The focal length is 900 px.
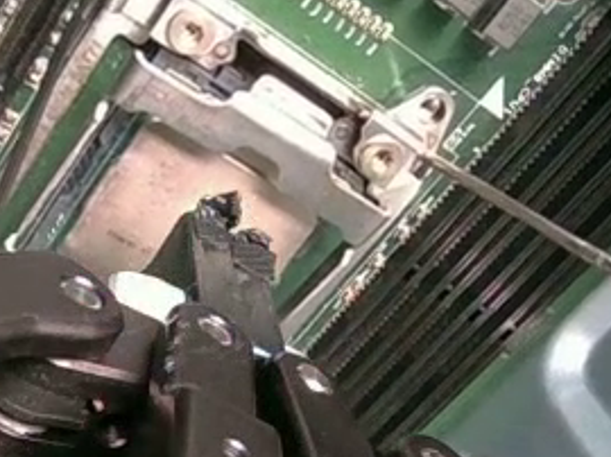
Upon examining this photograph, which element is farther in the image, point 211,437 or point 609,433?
point 609,433

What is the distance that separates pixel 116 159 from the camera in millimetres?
171

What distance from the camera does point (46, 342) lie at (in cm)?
10.0

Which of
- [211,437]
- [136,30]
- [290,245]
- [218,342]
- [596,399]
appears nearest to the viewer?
[211,437]

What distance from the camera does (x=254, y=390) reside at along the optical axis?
4.44 inches

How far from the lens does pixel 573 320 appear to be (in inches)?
8.75

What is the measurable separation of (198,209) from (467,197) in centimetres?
6.2

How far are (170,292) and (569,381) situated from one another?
11.7 cm

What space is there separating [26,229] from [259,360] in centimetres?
7.0

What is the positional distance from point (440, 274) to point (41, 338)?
0.122 metres

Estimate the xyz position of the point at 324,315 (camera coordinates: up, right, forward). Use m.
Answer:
(-0.020, 0.004, 0.206)

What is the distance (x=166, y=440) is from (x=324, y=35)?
105 mm

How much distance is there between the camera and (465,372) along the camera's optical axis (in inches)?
8.69

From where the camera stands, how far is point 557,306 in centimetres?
22.0

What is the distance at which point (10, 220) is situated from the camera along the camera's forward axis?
0.176 m

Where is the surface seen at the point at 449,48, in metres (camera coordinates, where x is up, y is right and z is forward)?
(0.034, 0.027, 0.183)

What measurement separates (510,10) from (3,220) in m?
0.104

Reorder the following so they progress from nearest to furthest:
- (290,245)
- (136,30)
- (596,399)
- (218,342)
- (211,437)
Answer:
1. (211,437)
2. (218,342)
3. (136,30)
4. (290,245)
5. (596,399)

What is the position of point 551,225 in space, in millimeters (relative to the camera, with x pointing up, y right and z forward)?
(0, 39, 153)

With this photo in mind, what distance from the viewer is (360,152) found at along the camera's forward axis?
183mm

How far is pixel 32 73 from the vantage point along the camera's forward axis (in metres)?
0.165

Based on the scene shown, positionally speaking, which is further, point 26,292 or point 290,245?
point 290,245

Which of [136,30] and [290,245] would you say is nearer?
[136,30]
